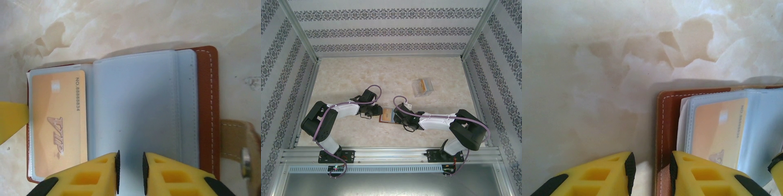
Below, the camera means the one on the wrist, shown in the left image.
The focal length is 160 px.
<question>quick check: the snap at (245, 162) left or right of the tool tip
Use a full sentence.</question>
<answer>Horizontally, the snap at (245, 162) is offset from the gripper to the right.</answer>
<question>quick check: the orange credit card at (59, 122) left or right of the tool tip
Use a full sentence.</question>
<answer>Horizontally, the orange credit card at (59, 122) is offset from the gripper to the left.</answer>
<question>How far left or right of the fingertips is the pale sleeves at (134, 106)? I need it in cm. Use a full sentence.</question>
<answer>Measured sideways from the fingers, the position of the pale sleeves at (134, 106) is 0.2 cm right.</answer>
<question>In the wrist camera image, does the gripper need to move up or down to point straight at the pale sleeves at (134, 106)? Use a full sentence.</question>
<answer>In the camera picture, the jaws need to travel toward the pale sleeves at (134, 106) by going up.</answer>
